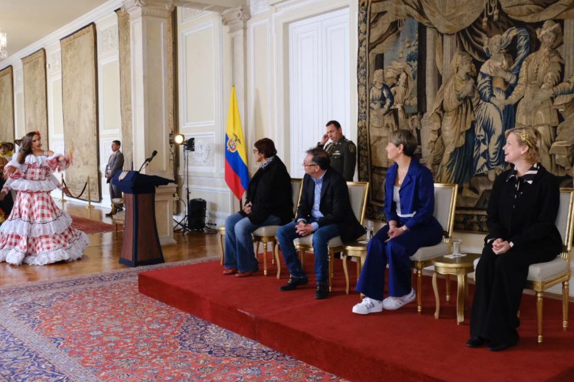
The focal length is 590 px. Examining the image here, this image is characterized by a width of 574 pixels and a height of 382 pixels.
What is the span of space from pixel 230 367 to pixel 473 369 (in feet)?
4.59

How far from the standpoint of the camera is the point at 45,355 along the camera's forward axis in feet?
12.4

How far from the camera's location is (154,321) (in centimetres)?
453

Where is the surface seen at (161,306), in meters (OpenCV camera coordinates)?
(-1.06, 0.98, 4.95)

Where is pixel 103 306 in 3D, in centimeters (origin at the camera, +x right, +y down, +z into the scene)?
(-155, 98, 491)

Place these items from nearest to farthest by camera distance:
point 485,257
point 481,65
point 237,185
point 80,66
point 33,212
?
point 485,257, point 481,65, point 33,212, point 237,185, point 80,66

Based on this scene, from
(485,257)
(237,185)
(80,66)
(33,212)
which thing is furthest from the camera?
(80,66)

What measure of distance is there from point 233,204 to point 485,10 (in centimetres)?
465

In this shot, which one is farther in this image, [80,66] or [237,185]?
[80,66]

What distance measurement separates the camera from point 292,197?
5.75 meters

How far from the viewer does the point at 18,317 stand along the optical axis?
4.61 meters

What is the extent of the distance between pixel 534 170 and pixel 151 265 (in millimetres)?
4240

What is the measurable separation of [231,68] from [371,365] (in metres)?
6.05

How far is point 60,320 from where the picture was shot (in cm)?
451

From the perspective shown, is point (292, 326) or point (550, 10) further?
point (550, 10)

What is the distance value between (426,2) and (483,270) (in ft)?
10.4

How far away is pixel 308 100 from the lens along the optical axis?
751cm

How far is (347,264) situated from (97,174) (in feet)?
28.7

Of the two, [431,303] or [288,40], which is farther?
[288,40]

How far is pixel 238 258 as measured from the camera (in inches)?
208

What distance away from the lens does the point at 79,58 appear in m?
12.5

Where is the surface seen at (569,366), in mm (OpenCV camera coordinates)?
(1443, 900, 3125)

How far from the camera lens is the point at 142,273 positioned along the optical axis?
17.8ft
